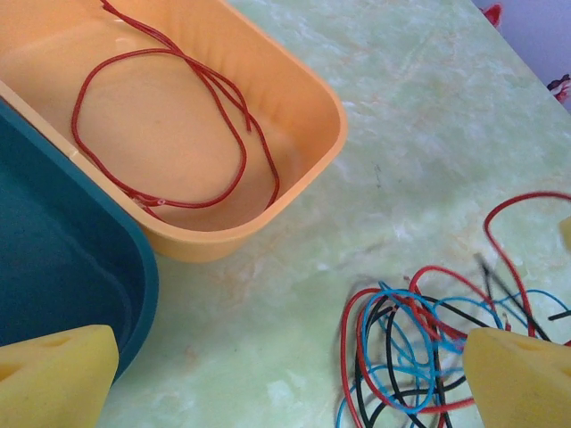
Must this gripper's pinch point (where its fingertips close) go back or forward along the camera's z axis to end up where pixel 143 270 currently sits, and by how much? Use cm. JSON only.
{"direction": "forward", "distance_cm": 5.9}

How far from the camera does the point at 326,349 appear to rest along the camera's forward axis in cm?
22.8

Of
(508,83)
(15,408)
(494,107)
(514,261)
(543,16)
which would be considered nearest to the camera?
(15,408)

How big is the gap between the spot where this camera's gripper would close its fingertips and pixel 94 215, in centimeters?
12.7

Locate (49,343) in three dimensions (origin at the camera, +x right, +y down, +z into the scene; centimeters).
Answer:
(-5.4, 3.0, 7.9)

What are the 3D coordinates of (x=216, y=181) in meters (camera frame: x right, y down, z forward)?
(-0.051, -0.024, 0.258)

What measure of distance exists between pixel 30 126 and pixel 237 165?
13.3 centimetres

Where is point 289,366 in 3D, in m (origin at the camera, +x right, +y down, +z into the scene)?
(0.002, 0.095, 0.216)

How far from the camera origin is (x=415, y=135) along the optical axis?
0.36 m

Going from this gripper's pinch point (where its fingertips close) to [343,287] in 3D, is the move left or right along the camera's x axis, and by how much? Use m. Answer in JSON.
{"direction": "right", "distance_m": 0.041}

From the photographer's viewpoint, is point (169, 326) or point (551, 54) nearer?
point (169, 326)

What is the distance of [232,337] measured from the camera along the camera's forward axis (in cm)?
21.4

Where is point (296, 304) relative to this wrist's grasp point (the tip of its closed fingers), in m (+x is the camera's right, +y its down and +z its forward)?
(0.006, 0.031, 0.141)

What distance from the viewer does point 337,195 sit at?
0.29m

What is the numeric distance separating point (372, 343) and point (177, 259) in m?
0.14

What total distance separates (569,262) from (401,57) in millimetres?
283

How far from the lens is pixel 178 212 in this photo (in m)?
0.24

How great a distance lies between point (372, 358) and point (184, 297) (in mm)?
130

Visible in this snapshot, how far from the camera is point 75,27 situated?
10.88 inches

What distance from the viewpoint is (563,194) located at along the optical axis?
1.259 ft

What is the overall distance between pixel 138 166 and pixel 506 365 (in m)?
0.24

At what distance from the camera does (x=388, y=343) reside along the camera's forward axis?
0.24 meters

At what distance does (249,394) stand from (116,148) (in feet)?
0.61

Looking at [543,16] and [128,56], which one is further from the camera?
[543,16]

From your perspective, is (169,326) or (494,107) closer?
(169,326)

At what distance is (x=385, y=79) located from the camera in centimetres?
38.6

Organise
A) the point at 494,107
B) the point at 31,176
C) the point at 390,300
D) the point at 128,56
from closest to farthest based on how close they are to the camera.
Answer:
the point at 31,176, the point at 390,300, the point at 128,56, the point at 494,107
